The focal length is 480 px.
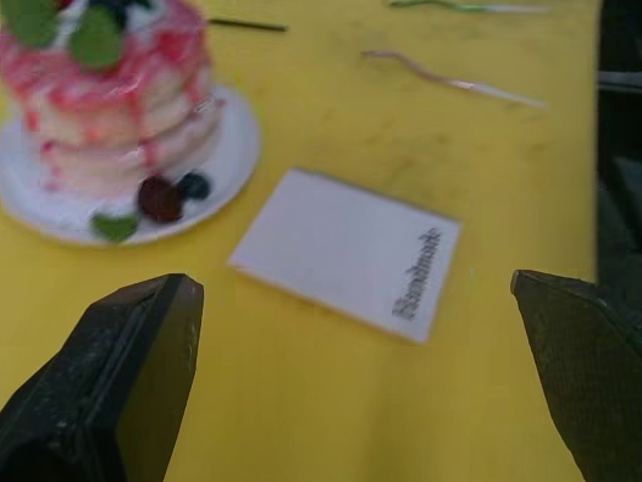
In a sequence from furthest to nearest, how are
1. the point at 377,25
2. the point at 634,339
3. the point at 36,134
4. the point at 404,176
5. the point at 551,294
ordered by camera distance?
1. the point at 377,25
2. the point at 404,176
3. the point at 36,134
4. the point at 551,294
5. the point at 634,339

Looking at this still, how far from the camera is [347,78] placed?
305 mm

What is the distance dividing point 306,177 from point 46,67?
0.119m

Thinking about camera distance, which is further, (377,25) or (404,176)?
(377,25)

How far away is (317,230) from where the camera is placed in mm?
222

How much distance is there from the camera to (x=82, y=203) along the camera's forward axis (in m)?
0.209

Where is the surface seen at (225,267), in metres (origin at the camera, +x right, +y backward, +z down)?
(-0.041, -0.210, 0.011)

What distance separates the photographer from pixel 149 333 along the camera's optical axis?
6.8cm

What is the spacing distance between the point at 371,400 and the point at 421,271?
0.062 meters

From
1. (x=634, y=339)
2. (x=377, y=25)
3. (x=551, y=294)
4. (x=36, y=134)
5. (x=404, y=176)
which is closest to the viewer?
(x=634, y=339)

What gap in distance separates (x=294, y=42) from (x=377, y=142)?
109 mm

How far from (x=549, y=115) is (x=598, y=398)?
0.869 ft

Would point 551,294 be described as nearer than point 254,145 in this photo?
Yes

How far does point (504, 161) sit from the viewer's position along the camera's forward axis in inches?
10.58

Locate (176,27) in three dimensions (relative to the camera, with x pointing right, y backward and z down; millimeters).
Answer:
(-59, -198, -88)

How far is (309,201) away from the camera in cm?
23.2

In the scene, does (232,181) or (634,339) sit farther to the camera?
(232,181)

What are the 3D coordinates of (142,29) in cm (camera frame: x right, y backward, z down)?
(-7.0, -18.8, -8.3)

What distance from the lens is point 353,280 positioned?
0.207 m

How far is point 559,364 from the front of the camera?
0.085 meters

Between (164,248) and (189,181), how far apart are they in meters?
0.032

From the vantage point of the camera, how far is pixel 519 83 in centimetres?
31.5

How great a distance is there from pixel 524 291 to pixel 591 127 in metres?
0.243
